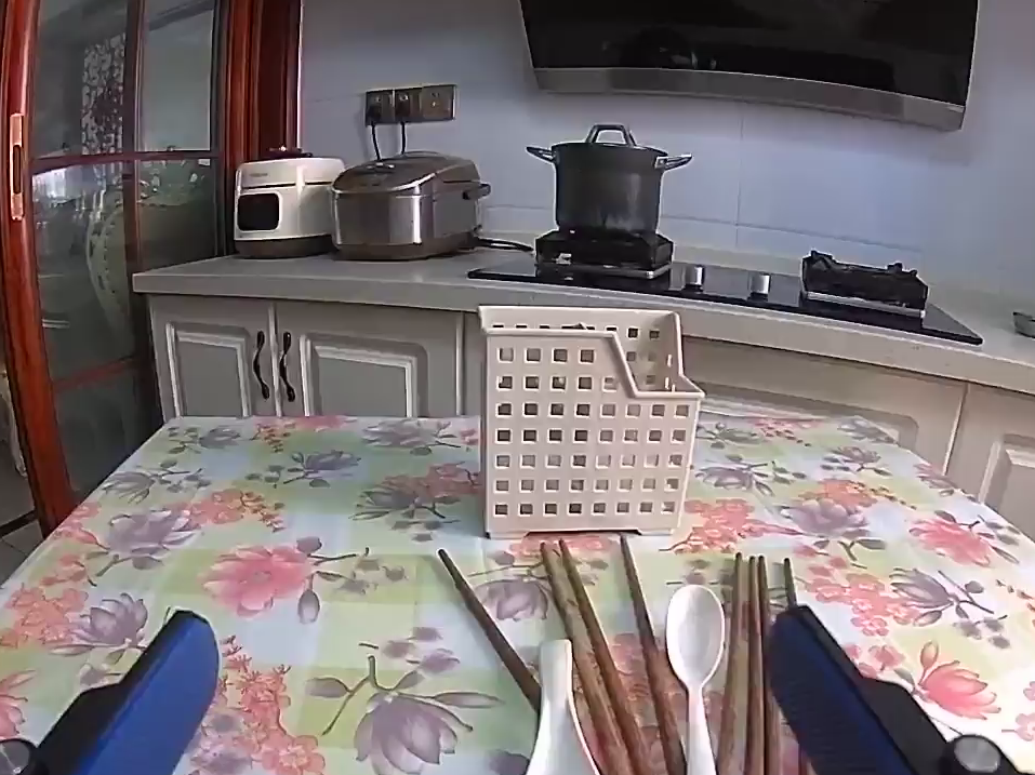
How wide must the gripper open to fit around the cream perforated utensil basket at (588, 395)?
A) 14 centimeters
B) 29 centimeters
A)
closest to cam between the black pot at (606, 185) and the cream perforated utensil basket at (588, 395)?
A) the black pot
B) the cream perforated utensil basket
B)
